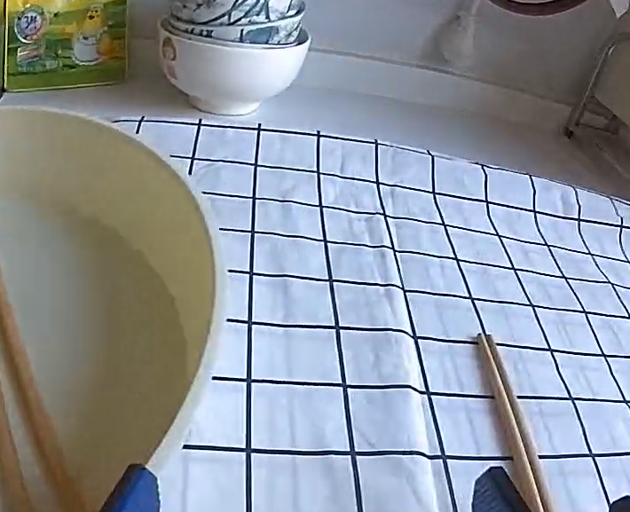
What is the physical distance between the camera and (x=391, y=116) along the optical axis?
21.50 inches

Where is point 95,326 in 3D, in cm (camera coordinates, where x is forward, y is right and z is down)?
(23.2, -10.0, 3.0)

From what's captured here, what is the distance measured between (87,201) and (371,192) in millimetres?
209

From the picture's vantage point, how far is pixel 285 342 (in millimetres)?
278

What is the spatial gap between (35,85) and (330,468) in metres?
0.45

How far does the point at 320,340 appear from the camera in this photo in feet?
0.93

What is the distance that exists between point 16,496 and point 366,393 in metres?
0.17

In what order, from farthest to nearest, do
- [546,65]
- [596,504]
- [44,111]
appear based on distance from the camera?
[546,65] > [44,111] > [596,504]

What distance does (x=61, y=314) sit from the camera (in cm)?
23.3

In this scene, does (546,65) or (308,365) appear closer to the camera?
(308,365)

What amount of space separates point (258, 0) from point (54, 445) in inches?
13.55

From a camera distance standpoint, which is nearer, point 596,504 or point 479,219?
point 596,504

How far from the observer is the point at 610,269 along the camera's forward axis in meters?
0.41

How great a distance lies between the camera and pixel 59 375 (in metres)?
0.21

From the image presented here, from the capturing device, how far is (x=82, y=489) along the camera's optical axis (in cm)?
17.2

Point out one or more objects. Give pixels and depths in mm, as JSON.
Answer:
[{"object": "yellow seasoning pouch", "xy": [66, 5], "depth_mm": 447}, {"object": "large cream bowl", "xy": [177, 236], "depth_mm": 241}]

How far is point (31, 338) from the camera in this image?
0.22m

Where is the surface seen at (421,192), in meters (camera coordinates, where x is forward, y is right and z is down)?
(0.421, 0.083, -0.051)
